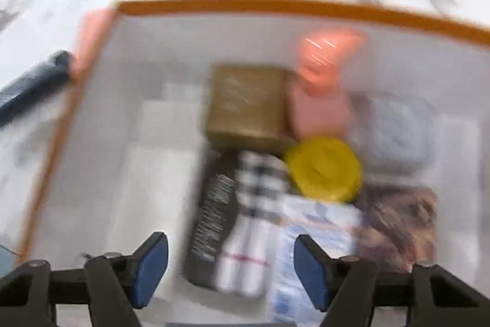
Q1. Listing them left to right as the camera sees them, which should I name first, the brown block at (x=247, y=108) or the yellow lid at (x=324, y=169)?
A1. the brown block

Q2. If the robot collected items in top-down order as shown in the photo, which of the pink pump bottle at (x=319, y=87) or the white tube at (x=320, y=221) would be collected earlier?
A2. the pink pump bottle

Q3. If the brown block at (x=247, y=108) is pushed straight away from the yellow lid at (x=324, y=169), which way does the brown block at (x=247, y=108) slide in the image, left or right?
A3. left

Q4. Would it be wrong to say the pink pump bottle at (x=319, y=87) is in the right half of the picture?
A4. no

